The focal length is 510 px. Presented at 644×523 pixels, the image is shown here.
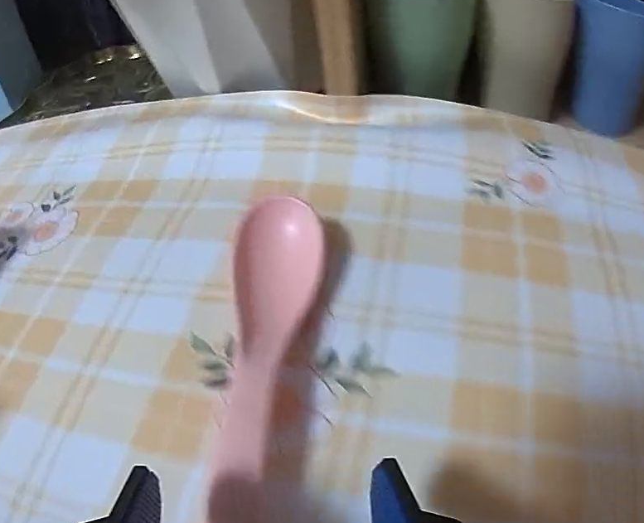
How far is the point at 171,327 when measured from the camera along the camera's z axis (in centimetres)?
19.6

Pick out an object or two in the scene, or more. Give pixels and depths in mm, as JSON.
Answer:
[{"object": "matte pink spoon", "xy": [271, 336], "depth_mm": 183}, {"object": "yellow-checked floral tablecloth", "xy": [561, 386], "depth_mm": 167}]

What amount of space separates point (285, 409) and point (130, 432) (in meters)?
0.055

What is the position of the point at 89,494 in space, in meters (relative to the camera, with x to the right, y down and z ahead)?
(-0.077, 0.076, 0.145)

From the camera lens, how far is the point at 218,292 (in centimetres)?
20.7

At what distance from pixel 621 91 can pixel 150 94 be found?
387 millimetres

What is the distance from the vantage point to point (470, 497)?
0.461 ft

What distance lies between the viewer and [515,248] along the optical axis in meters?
0.219

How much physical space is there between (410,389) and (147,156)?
208 mm

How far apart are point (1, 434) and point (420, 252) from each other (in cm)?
18.9

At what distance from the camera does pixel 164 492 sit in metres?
0.145

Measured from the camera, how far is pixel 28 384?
0.179 metres

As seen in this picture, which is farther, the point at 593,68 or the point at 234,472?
the point at 593,68

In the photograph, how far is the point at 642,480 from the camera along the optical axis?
138 mm

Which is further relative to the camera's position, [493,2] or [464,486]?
[493,2]

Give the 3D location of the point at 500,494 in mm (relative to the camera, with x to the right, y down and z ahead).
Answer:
(58, 69, 141)

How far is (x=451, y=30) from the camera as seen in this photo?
283 millimetres

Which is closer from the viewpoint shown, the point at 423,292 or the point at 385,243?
the point at 423,292
